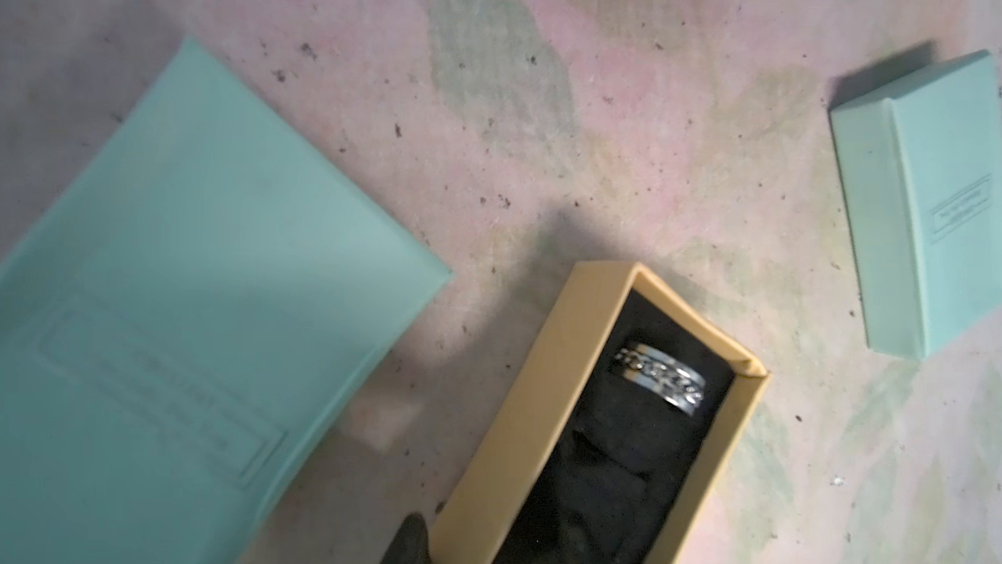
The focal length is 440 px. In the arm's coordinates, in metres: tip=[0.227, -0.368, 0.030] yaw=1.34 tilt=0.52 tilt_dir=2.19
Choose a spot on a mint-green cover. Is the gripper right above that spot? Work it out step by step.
Mint-green cover: at (150, 325)
Where the gripper would land: (493, 518)
Error right in the image ≈ -0.057 m
Error up in the image ≈ 0.045 m
Image right, in the arm's axes = (cos(yaw), sin(yaw)) = (cos(1.34), sin(1.34)) = (0.229, 0.973)
Image up, in the arm's axes = (-sin(yaw), cos(yaw)) = (-0.973, 0.229)
Move = error right × image right + error up × image up = -0.057 × (0.229, 0.973) + 0.045 × (-0.973, 0.229) = (-0.057, -0.045) m
Target = tip + move = (0.227, -0.368) + (-0.057, -0.045) = (0.170, -0.413) m
Distance to move = √((-0.057)² + (-0.045)²) = 0.073 m
Lined up (within 0.02 m)? 0.073 ≥ 0.02, so no
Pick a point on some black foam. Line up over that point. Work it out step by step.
Black foam: at (612, 461)
Where the gripper would land: (493, 518)
Error right in the image ≈ 0.027 m
Error up in the image ≈ 0.009 m
Image right, in the arm's axes = (cos(yaw), sin(yaw)) = (cos(1.34), sin(1.34)) = (0.229, 0.973)
Image up, in the arm's axes = (-sin(yaw), cos(yaw)) = (-0.973, 0.229)
Move = error right × image right + error up × image up = 0.027 × (0.229, 0.973) + 0.009 × (-0.973, 0.229) = (-0.003, 0.028) m
Target = tip + move = (0.227, -0.368) + (-0.003, 0.028) = (0.224, -0.340) m
Distance to move = √((-0.003)² + 0.028²) = 0.028 m
Lined up already (within 0.02 m)? 0.028 ≥ 0.02, so no
